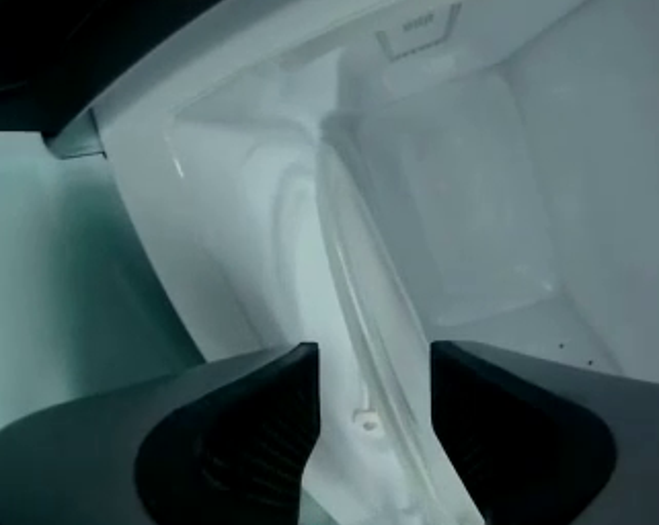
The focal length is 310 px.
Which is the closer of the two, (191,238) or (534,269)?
(191,238)

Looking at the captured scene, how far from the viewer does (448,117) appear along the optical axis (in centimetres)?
27.5

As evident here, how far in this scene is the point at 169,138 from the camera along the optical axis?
0.086m

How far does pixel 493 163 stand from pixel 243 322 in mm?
292

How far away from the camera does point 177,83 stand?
0.075 meters

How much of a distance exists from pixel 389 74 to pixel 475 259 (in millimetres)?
225

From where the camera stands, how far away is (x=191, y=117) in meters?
0.090

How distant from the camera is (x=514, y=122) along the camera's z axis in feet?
0.852

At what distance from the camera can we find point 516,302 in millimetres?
339

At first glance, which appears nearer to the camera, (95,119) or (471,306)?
(95,119)

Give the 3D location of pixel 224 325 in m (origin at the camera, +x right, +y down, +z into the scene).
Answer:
(-0.038, 0.023, 0.113)

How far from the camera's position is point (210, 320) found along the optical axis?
112 millimetres

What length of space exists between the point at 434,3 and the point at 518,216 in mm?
297

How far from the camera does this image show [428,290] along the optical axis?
0.361 meters

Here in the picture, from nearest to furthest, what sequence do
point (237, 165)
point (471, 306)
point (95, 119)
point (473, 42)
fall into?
point (95, 119) → point (237, 165) → point (473, 42) → point (471, 306)

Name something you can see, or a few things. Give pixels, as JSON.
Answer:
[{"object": "clear glass turntable plate", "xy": [358, 286]}]

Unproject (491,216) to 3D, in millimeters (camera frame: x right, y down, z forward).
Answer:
(178, -46, 309)

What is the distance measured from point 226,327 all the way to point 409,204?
0.856ft
